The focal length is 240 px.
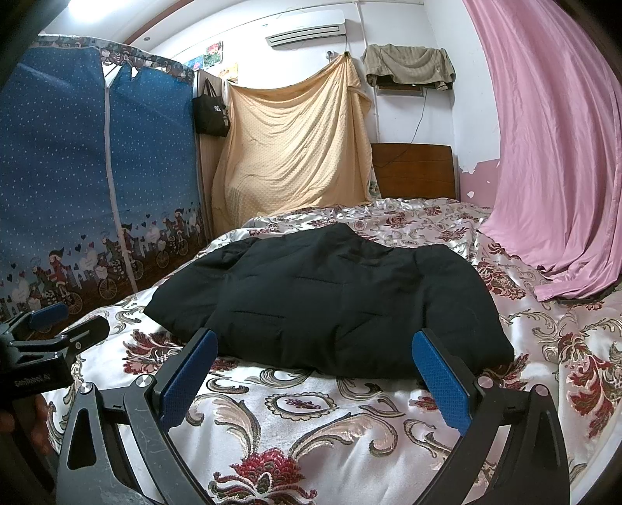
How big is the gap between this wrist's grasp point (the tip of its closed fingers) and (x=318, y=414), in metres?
0.09

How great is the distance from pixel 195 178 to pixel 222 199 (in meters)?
0.28

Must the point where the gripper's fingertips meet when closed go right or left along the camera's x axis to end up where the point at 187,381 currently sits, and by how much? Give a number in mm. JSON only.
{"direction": "left", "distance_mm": 50}

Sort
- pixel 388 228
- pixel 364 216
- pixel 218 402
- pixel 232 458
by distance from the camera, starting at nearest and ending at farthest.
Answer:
pixel 232 458 → pixel 218 402 → pixel 388 228 → pixel 364 216

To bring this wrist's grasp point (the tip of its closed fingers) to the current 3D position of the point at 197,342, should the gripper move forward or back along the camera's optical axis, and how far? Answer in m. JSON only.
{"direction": "back", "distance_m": 0.037}

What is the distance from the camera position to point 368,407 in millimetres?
164

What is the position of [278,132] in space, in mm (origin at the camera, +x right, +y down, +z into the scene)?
(-268, -1023, 1671)

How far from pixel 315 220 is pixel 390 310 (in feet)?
3.02

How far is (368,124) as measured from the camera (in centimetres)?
177.6

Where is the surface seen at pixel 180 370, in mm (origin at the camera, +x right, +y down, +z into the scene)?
(-50, 41, 74)

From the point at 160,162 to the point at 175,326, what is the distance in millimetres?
1131

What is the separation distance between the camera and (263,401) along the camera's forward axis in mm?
173

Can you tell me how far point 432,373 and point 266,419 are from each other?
4.89 inches

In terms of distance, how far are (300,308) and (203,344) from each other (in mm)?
185

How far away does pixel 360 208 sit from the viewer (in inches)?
61.81

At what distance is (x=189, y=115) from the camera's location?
1.23 m

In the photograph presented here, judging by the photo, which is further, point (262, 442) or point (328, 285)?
point (328, 285)

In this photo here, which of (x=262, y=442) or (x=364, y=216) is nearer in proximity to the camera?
(x=262, y=442)

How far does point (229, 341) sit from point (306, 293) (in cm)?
11.8

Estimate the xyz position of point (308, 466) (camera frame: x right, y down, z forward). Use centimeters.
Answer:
(-0.2, 12.7, 10.9)

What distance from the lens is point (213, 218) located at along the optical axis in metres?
1.64

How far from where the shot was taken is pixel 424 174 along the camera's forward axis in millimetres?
1734

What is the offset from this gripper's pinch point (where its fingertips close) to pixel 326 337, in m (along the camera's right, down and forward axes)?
(0.014, 0.044, 0.122)

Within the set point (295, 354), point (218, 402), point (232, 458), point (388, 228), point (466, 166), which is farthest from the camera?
point (466, 166)

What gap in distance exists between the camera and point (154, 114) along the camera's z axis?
2.986 feet

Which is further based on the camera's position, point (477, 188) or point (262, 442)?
point (477, 188)

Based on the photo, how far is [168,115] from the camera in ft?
3.35
